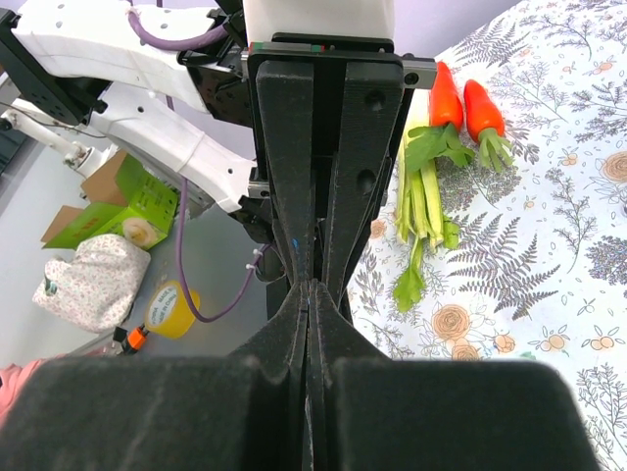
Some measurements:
**Question:** Less than 100cm between the lens and the point at (261, 301)?
**Answer:** yes

**Question:** How far is the point at (371, 188) from me, looking through this camera? Answer in cm. Round it. Leave out the unit.
**Answer:** 16

**Question:** What's the distance to the point at (279, 378) from the camera position? Answer in cm. Round it. Leave out the unit.
**Answer:** 4

